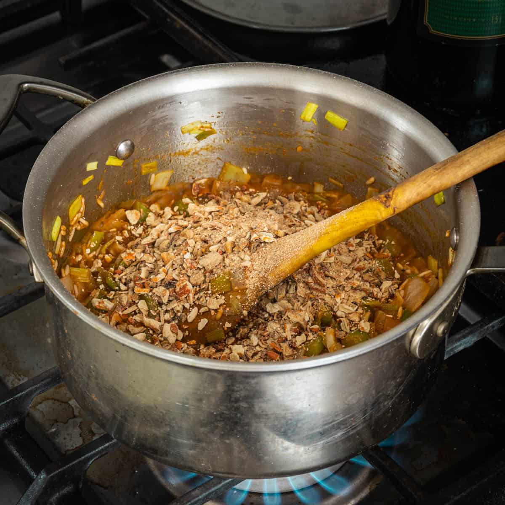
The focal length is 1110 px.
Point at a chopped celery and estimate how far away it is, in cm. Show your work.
Location: (233, 174)
Edges: (221, 171), (250, 178)
Size in pixels = √((250 − 221)² + (178 − 171)²) = 30 px
True size ≈ 1.7 cm
Depth = focal length × true size / size in pixels = 1110 × 1.7 / 30 = 62.9 cm
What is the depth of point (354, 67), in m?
0.692
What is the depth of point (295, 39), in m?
0.686
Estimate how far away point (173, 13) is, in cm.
68.7
